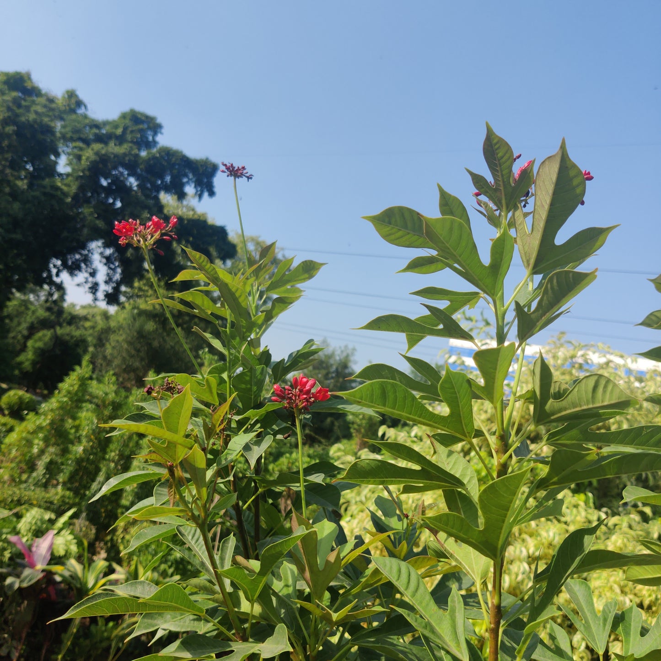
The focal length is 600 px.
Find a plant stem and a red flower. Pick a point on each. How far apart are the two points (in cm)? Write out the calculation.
Plant stem: pixel (167, 310), depth ~ 72.4 cm
Red flower: pixel (145, 232), depth ~ 77.0 cm
Offset across the image ~ 11.0 cm
Depth offset = 77.0 - 72.4 = 4.6 cm
Straight-line distance = sqrt(offset across the image**2 + depth offset**2) = sqrt(11.0**2 + 4.6**2) = 11.9 cm
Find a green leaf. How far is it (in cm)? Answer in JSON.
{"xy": [129, 604], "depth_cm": 51.0}
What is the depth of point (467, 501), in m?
0.50
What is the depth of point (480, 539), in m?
0.46
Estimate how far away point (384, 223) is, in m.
0.55
